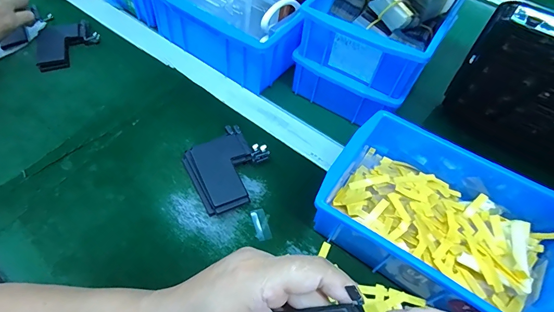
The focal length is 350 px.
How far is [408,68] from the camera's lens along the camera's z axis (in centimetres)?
35.3

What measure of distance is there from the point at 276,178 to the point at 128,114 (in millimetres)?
197

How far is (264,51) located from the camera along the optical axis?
39.7cm

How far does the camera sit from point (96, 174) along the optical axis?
0.360 meters

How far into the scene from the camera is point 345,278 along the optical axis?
191 millimetres

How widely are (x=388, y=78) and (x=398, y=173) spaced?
0.097 m

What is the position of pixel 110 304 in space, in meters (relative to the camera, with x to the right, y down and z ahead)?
(-0.106, 0.094, 0.205)

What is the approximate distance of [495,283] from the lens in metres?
0.308

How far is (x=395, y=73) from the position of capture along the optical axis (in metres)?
0.363

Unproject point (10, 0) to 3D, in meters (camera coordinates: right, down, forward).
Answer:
(-0.347, -0.203, 0.413)

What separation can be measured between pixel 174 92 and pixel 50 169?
17.6cm

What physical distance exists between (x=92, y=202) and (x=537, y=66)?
402mm

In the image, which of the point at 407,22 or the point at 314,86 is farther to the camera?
the point at 314,86

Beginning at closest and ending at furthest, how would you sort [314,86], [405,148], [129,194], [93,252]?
[93,252], [129,194], [405,148], [314,86]

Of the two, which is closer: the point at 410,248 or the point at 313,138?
the point at 410,248

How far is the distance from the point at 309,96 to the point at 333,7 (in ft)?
0.341

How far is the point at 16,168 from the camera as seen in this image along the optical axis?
1.138ft

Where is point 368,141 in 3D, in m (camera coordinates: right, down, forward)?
(0.100, -0.016, 0.407)

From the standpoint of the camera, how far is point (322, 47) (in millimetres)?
389

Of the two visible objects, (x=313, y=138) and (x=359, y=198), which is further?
(x=313, y=138)

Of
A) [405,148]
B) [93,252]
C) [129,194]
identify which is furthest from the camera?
[405,148]

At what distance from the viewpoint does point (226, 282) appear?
18.4 centimetres

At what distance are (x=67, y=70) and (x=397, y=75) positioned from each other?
0.407m
